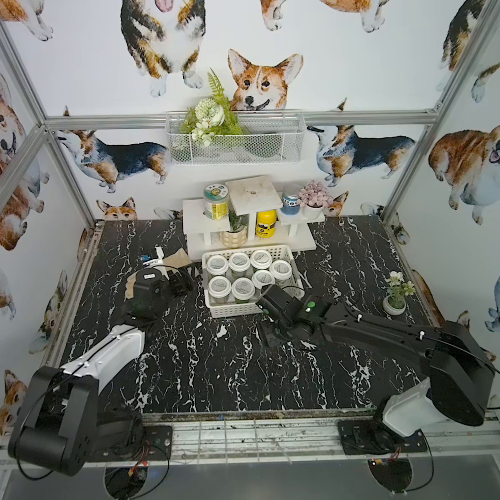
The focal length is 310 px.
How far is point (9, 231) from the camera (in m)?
0.792
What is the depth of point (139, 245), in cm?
116.9
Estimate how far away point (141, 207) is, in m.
1.237
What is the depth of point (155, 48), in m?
0.814
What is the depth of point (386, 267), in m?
1.098
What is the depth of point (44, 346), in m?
0.952
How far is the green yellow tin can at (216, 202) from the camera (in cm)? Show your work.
Edge pixels: (216, 183), (216, 220)
Real size ≈ 11.6 cm
Size in the image = 220 − 183 = 37 px
Distance from the camera = focal length × real size / size in the image = 310 × 11.6 / 37 = 97.2 cm
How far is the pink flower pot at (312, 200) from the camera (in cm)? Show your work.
Edge pixels: (300, 189), (323, 211)
Real size ≈ 9.9 cm
Size in the image = √((323 − 300)² + (211 − 189)²) = 32 px
Distance from the camera = focal length × real size / size in the image = 310 × 9.9 / 32 = 95.9 cm
